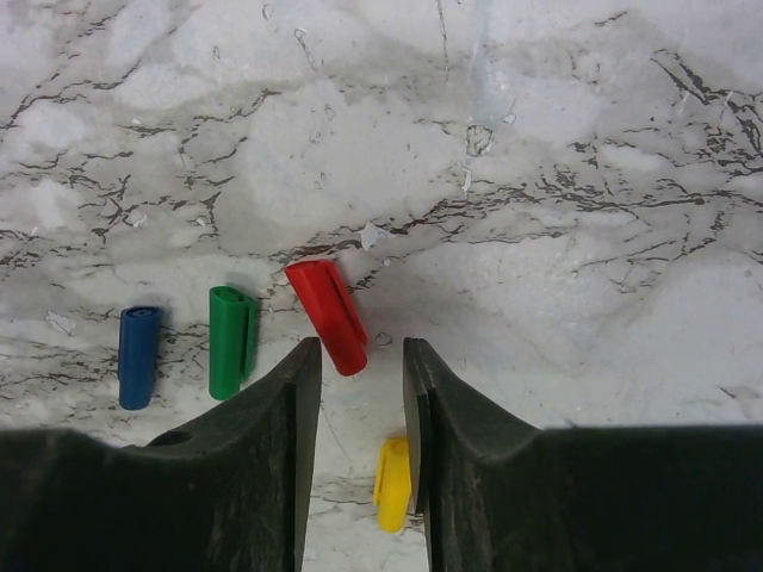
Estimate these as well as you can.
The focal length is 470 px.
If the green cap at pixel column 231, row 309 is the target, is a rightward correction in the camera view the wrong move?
yes

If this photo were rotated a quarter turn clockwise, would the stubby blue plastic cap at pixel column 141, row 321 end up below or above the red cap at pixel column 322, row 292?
above

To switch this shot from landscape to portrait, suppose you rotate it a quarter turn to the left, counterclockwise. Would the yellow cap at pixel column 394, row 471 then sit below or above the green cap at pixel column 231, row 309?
above

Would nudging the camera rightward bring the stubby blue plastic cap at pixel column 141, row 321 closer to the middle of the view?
no

